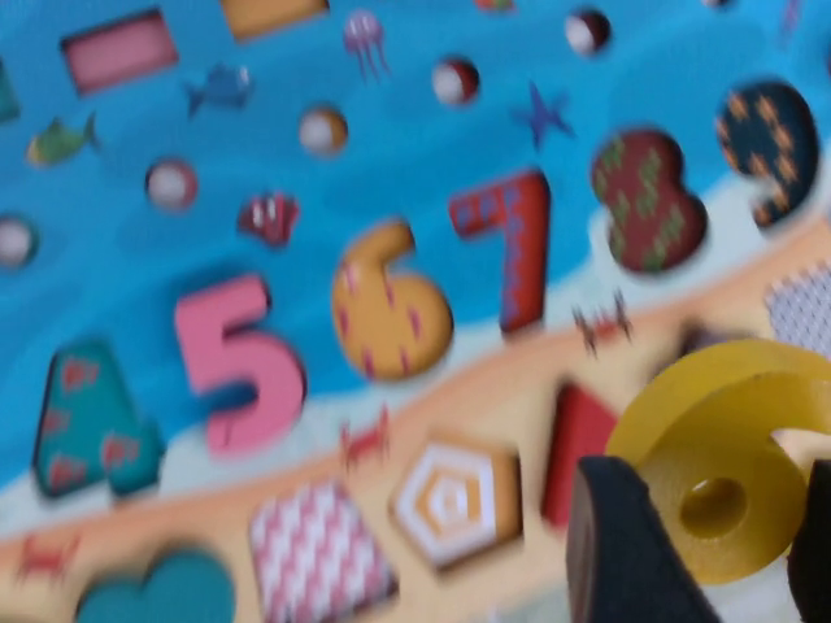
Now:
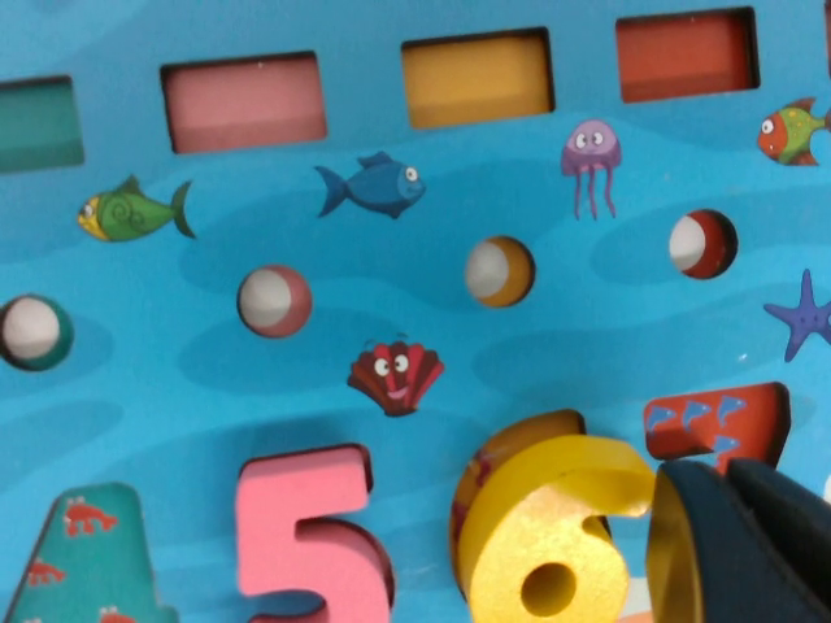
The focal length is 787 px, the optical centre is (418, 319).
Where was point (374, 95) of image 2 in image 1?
[202, 27]
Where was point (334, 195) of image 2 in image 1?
[194, 98]
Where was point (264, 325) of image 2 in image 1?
[168, 202]
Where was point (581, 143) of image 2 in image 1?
[354, 30]
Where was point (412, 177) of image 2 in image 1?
[243, 74]
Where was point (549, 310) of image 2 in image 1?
[365, 149]
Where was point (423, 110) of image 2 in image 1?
[239, 31]
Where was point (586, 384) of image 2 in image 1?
[404, 195]
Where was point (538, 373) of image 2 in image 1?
[368, 194]
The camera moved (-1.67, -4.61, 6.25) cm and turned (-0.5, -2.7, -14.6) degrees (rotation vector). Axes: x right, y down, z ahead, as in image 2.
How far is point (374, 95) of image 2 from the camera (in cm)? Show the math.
In image 1: (202, 27)
Lens distortion: small
With the camera's turn undone = (202, 27) rotated by (0.5, 2.7, 14.6) degrees = (321, -18)
Shift in y = -18 − 95 = -113 px
Pixels from centre = -18 − 319 = -337 px
Depth = (focal length × move down − pixels from centre × move ahead) ÷ shift = (787 × (-4.61) − (-337) × 6.25) ÷ (-113) = (-3628.07 − (-2106.25)) ÷ (-113) = -1521.82 ÷ (-113) = 13.5 cm
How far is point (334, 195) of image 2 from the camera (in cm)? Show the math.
In image 1: (194, 98)
Lens distortion: small
With the camera's turn undone = (194, 98) rotated by (0.5, 2.7, 14.6) degrees = (296, 49)
Shift in y = 49 − 195 = -146 px
Pixels from centre = 49 − 319 = -270 px
Depth = (focal length × move down − pixels from centre × move ahead) ÷ shift = (787 × (-4.61) − (-270) × 6.25) ÷ (-146) = (-3628.07 − (-1687.5)) ÷ (-146) = -1940.57 ÷ (-146) = 13.3 cm
